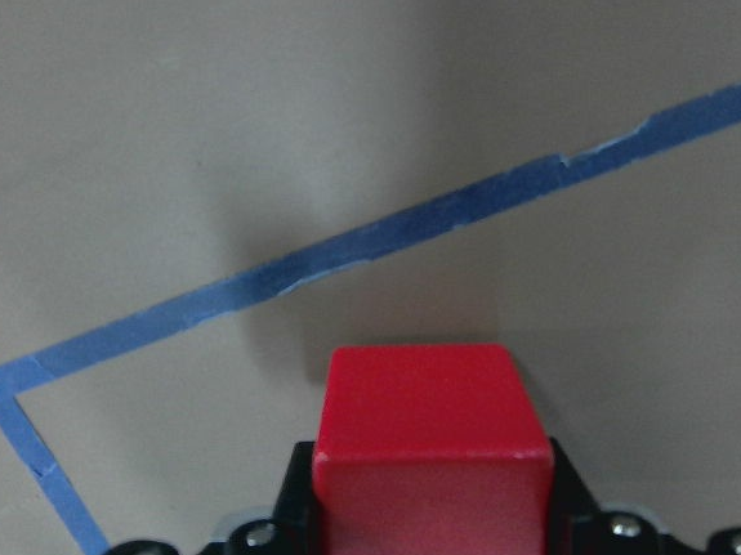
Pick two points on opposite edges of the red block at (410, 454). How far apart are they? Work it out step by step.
Real span ≈ 4.9 cm
Endpoints: (315, 454), (550, 454)
Span in pixels = 550 − 315 = 235 px
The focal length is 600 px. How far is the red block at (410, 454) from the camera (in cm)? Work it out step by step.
Depth = focal length × real span / span in pixels = 600 × 4.9 / 235 = 12.5 cm
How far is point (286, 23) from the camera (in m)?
0.149
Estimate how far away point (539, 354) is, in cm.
17.5
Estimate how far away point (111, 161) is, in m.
0.160
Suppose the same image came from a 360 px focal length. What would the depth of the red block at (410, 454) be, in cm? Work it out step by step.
Depth = focal length × real span / span in pixels = 360 × 4.9 / 235 = 7.5 cm
